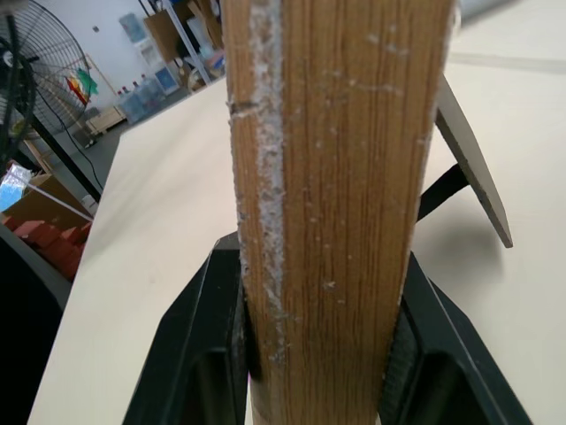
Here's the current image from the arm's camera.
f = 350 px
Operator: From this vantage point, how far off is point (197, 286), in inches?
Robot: Approximately 2.6 inches.
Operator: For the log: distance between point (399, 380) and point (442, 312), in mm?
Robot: Roughly 14 millimeters in a straight line.
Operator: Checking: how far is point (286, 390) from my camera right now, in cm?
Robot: Somewhere near 6.8 centimeters.
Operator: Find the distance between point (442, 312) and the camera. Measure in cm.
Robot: Depth: 6.2 centimeters.
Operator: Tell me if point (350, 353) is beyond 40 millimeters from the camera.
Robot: Yes
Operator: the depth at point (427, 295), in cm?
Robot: It's about 6.5 centimeters away.
